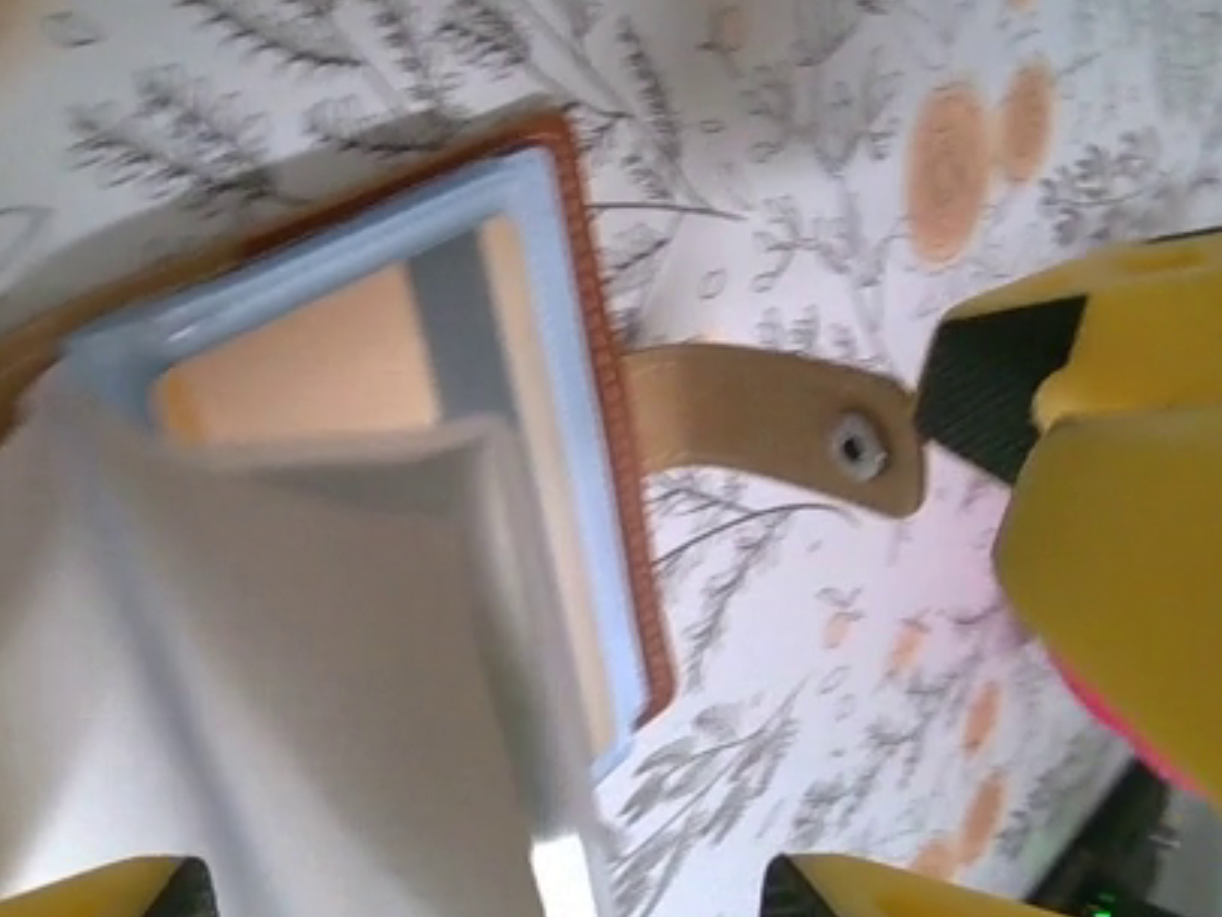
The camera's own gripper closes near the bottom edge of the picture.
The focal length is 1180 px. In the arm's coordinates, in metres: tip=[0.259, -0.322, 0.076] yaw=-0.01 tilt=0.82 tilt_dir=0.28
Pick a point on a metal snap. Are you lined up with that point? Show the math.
Metal snap: pixel (858, 447)
Going straight down, the gripper lands at: (128, 706)
Error right in the image ≈ 0.094 m
Error up in the image ≈ 0.019 m
Image right, in the arm's axes = (cos(yaw), sin(yaw)) = (cos(-0.01), sin(-0.01)) = (1.000, -0.010)
Image up, in the arm's axes = (-sin(yaw), cos(yaw)) = (0.010, 1.000)
Move = error right × image right + error up × image up = 0.094 × (1.000, -0.010) + 0.019 × (0.010, 1.000) = (0.094, 0.018) m
New position = tip + move = (0.259, -0.322) + (0.094, 0.018) = (0.353, -0.304) m
Distance to move = √(0.094² + 0.018²) = 0.096 m
Lined up (within 0.02 m)? 0.096 ≥ 0.02, so no
